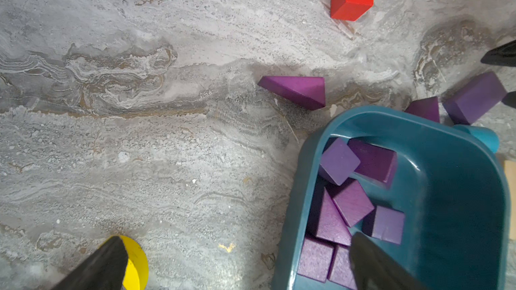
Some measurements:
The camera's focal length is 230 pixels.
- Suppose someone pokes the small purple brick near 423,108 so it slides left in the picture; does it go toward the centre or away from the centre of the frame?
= toward the centre
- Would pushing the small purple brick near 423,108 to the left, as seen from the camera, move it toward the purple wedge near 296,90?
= yes
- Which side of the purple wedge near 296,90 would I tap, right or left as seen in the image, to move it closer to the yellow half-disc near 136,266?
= right
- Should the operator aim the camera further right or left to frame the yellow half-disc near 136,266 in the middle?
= left
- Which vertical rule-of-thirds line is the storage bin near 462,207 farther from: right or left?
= left
